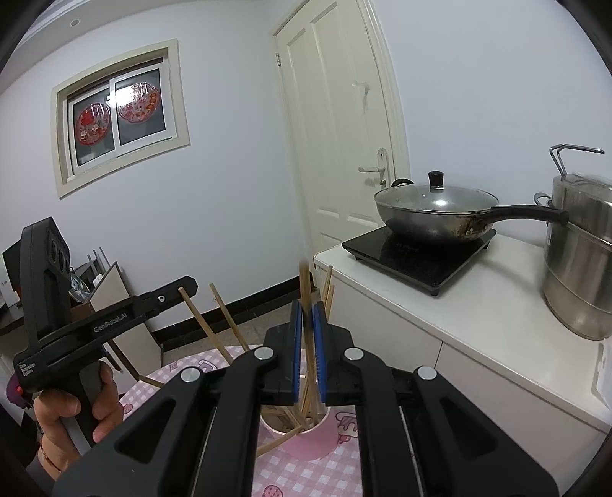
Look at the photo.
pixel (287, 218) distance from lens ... 173 cm
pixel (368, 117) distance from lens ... 87 cm
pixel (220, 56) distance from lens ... 115 cm
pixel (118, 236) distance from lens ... 120 cm
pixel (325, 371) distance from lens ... 7 cm
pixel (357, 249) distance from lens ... 54 cm
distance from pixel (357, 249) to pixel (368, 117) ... 67 cm
